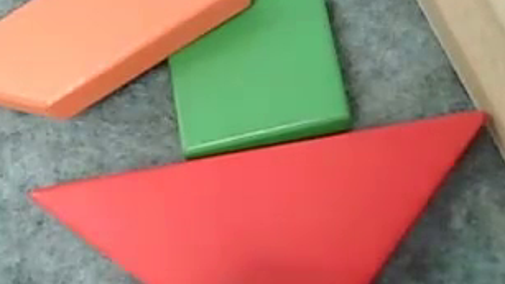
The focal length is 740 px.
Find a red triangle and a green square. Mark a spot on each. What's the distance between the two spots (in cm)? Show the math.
Red triangle: pixel (283, 230), depth ≈ 15.0 cm
Green square: pixel (257, 82), depth ≈ 16.0 cm
Difference in the image plane ≈ 3.2 cm
Depth difference = 16.0 − 15.0 = 1.0 cm
Distance = √(difference in the image plane² + depth difference²) = √(3.2² + 1.0²) = 3.4 cm
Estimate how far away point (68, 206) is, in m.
0.157
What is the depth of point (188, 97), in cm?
16.1
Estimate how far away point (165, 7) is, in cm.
16.0
